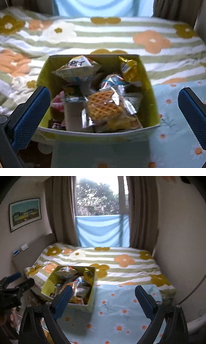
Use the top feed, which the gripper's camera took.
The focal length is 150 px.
depth of the yellow-green box at <147, 91>
About 41.1 centimetres from the camera.
Less than 80 centimetres from the camera: is that where the green packet at <73, 93> is? Reply YES or NO.
YES.
Tell me the distance from the viewpoint to the flowered bed at <90, 39>.
Approximately 107.0 centimetres.
Please tell me the depth of the gold foil bag at <129, 69> as seen from the camera.
Looks like 41.7 centimetres.
the spot at <109, 39> further from lens than the pale triangular pouch at <76, 67>
Reply YES or NO.
YES.
Depth reading at the spot at <82, 162>?
37.8 centimetres.
